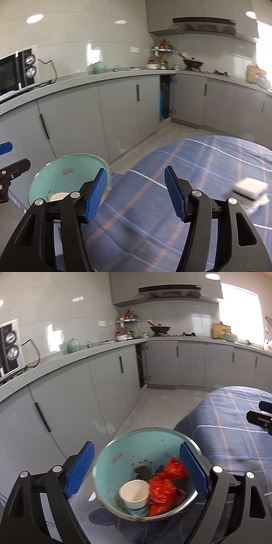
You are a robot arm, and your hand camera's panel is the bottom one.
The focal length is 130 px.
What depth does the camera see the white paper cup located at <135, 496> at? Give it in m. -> The camera is 0.23 m from the white paper cup located at <135, 496>.
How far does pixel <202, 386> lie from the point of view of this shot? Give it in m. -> 1.69 m or so.
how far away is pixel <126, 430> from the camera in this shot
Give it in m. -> It's roughly 1.21 m from the lens.
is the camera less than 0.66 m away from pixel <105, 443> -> no
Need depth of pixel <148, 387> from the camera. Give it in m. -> Maybe 1.98 m.
